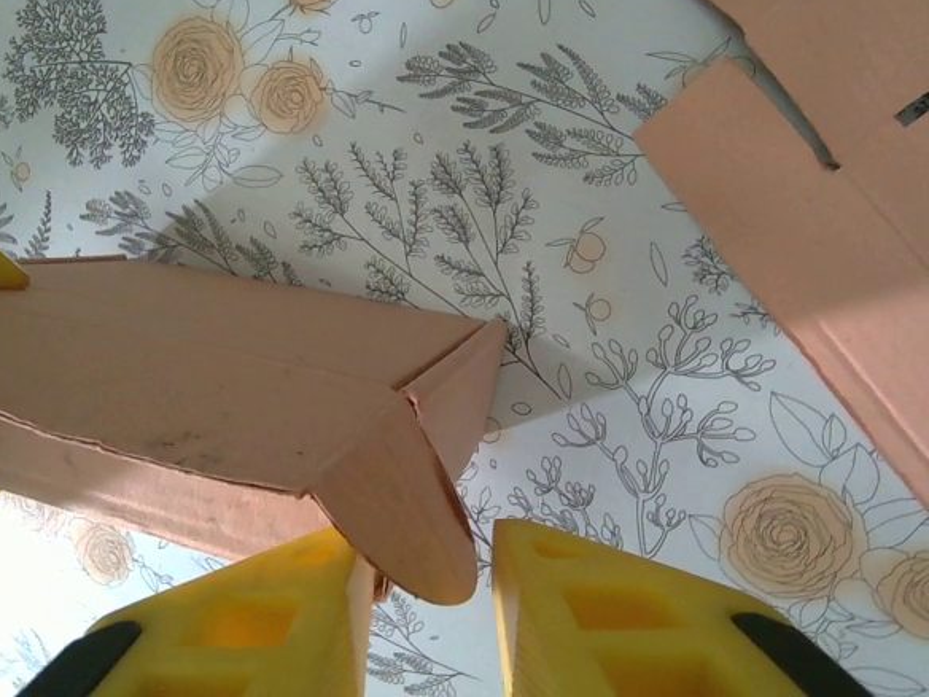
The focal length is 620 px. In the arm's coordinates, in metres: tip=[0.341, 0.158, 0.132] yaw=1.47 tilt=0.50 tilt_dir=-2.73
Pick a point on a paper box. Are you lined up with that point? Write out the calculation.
Paper box: at (827, 244)
Spot straight below the gripper: (455, 514)
Offset right in the picture ≈ 0.089 m
Offset up in the picture ≈ 0.053 m
Picture right, in the arm's axes = (cos(yaw), sin(yaw)) = (cos(1.47), sin(1.47)) = (0.101, 0.995)
Picture up, in the arm's axes = (-sin(yaw), cos(yaw)) = (-0.995, 0.101)
Move = offset right × picture right + offset up × picture up = 0.089 × (0.101, 0.995) + 0.053 × (-0.995, 0.101) = (-0.044, 0.094) m
Target = tip + move = (0.341, 0.158) + (-0.044, 0.094) = (0.297, 0.252) m
Distance to move = √((-0.044)² + 0.094²) = 0.104 m
Lined up (within 0.02 m)? 0.104 ≥ 0.02, so no
